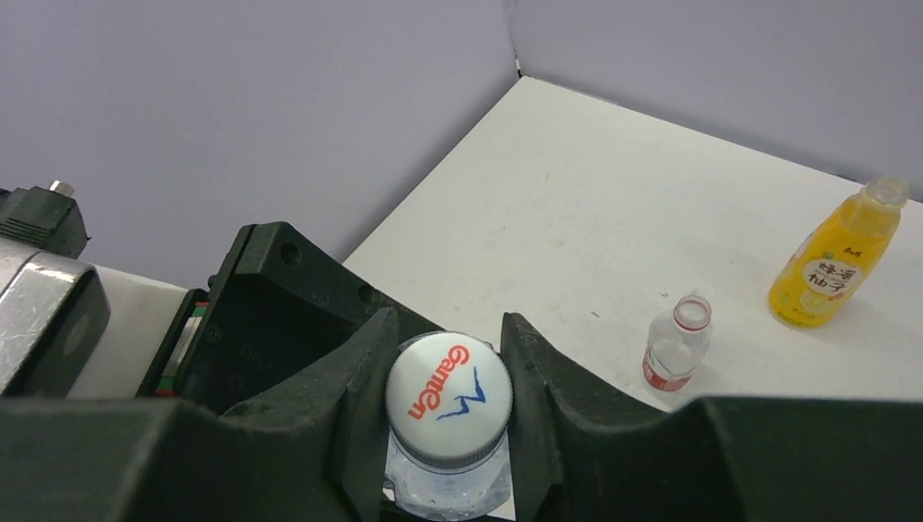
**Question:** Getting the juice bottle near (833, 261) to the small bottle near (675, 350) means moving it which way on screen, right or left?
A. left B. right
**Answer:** A.

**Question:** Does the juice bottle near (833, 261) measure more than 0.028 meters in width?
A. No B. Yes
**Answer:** B.

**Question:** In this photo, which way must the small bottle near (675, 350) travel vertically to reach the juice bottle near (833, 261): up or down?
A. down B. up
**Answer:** B.

